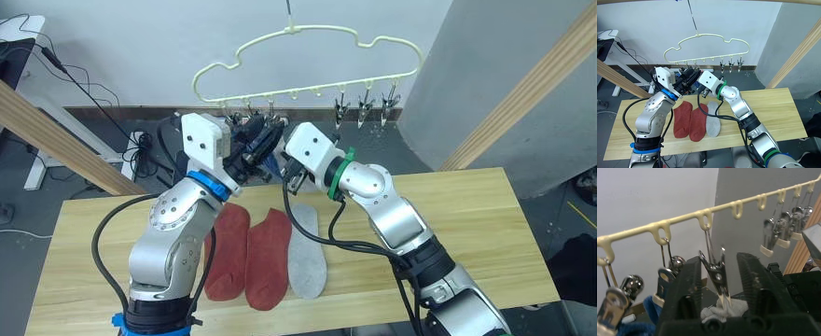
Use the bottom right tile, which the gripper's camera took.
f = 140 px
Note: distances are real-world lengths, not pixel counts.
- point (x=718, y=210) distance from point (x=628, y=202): 0.72 metres.
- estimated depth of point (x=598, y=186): 0.59 metres.
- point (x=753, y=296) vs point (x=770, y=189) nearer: Point (x=753, y=296).
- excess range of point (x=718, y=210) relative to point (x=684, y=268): 0.03 metres.
